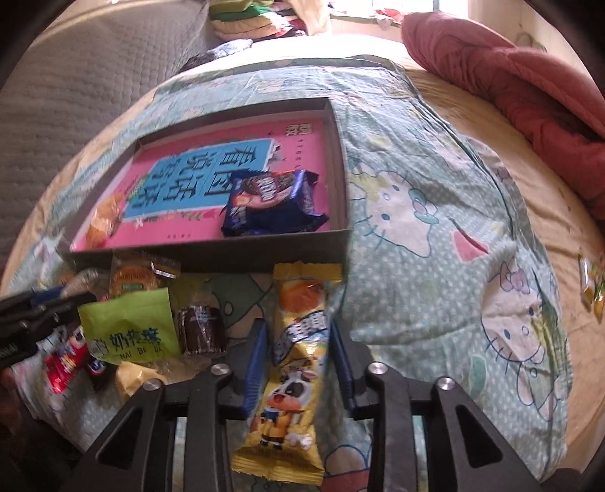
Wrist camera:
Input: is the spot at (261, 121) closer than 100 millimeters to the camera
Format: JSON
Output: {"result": false}
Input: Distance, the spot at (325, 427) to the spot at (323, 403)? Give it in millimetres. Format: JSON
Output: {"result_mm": 13}
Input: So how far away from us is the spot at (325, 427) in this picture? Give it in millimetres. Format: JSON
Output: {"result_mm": 93}
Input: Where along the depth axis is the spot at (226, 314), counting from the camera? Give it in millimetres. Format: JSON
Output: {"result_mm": 134}
